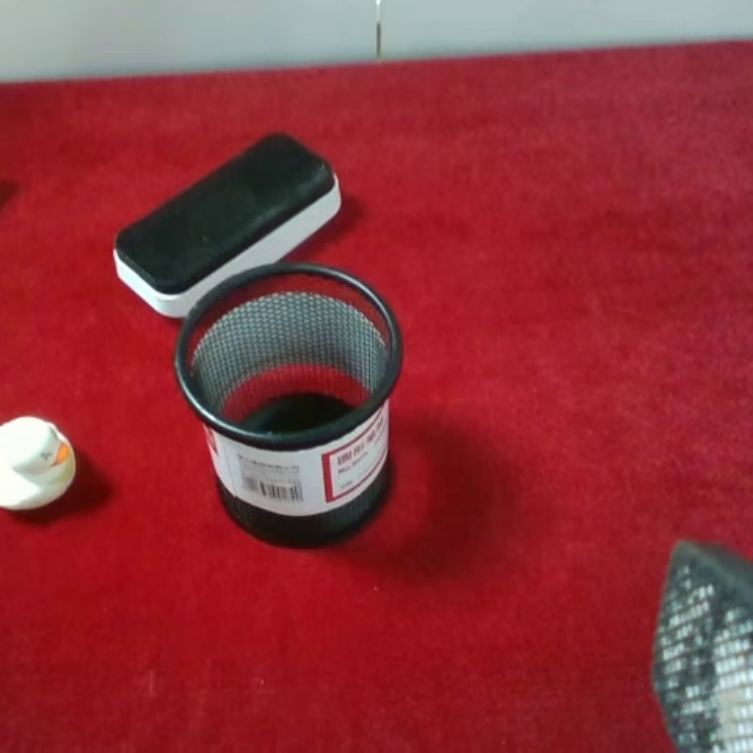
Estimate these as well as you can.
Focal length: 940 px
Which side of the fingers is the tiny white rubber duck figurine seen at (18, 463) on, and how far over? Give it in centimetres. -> 11.1 cm to the left
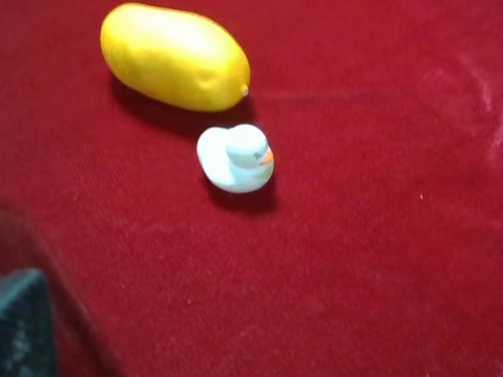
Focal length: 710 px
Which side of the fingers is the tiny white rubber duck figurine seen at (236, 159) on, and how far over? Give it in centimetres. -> 4.3 cm to the left
